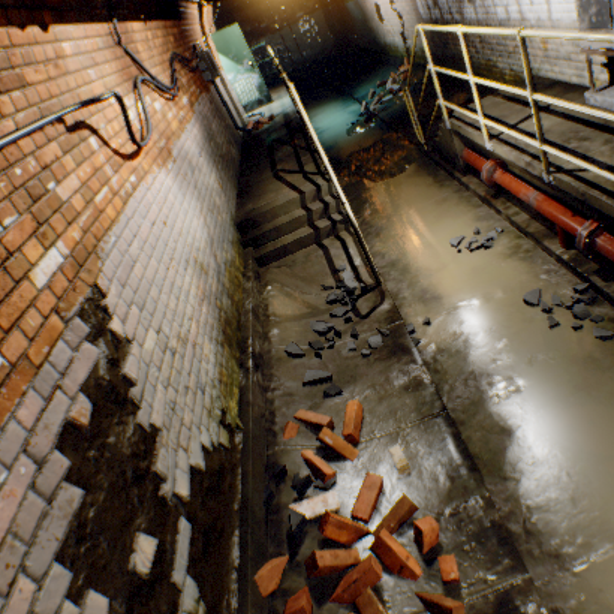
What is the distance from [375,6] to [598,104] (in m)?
9.80

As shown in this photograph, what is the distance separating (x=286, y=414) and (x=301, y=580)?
1.31m

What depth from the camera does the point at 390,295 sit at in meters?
5.16

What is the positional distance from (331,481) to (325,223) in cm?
346

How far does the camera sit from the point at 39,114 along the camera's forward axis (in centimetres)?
262

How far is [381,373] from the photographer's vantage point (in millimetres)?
4270

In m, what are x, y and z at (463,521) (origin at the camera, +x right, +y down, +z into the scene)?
(0.98, 1.31, 2.98)

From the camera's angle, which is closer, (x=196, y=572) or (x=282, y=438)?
(x=196, y=572)

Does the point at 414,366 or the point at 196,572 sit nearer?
the point at 196,572

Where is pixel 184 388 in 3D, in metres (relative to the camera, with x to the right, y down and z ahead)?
(-0.74, 0.49, 3.13)

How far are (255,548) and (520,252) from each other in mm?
3837

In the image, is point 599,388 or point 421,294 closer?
point 599,388

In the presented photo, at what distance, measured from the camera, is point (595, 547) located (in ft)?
8.74

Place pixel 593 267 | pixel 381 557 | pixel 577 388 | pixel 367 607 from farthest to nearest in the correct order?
pixel 593 267 > pixel 577 388 > pixel 381 557 > pixel 367 607

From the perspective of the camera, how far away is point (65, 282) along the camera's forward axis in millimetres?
2358

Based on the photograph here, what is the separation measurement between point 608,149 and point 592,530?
3.10 m

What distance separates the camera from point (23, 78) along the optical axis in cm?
252

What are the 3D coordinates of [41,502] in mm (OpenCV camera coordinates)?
(-878, 645, 1773)

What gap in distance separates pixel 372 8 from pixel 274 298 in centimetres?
1146

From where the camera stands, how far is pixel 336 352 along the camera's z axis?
15.4ft

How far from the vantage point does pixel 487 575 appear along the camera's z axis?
8.86 ft

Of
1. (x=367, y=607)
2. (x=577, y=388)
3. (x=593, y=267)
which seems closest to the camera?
(x=367, y=607)

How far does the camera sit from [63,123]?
286 cm
